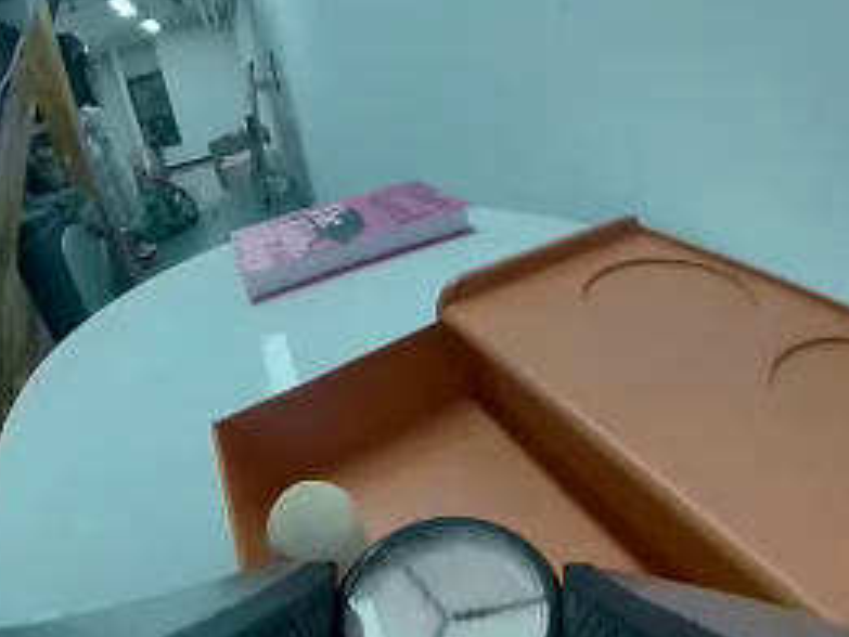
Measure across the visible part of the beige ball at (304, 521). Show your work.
Physical span ≈ 3.5 cm
Edge pixels: (269, 516), (366, 531)
Span in the image = √((366 − 269)² + (531 − 516)²) = 98 px
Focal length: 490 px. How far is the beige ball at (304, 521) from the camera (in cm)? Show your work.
Depth = focal length × physical span ÷ span in the image = 490 × 3.5 ÷ 98 = 17.5 cm
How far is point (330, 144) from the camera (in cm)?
187.2
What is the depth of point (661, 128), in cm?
40.0
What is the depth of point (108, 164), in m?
2.732
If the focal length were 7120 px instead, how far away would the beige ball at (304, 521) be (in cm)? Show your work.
Depth = focal length × physical span ÷ span in the image = 7120 × 3.5 ÷ 98 = 254.3 cm
